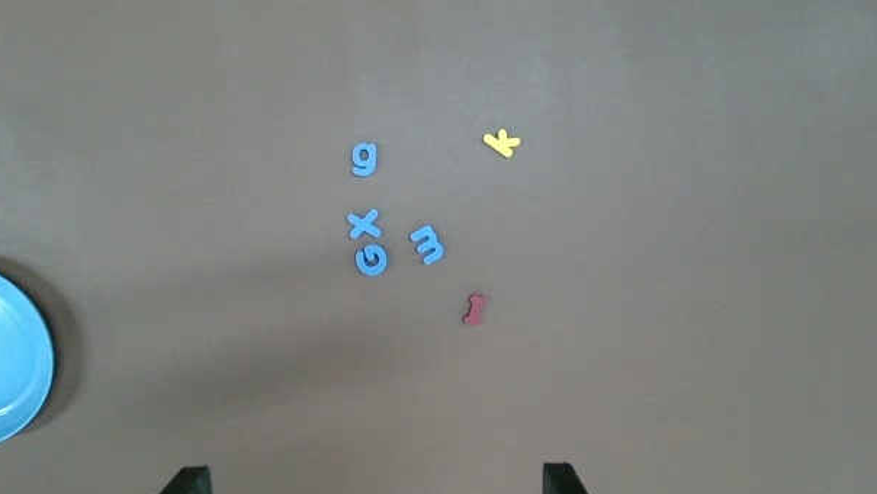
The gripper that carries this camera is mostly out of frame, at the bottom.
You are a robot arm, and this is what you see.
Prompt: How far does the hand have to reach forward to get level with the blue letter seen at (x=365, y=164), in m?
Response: Approximately 0.417 meters

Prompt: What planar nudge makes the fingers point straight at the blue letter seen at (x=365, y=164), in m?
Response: Left: 0.036 meters, up: 0.116 meters

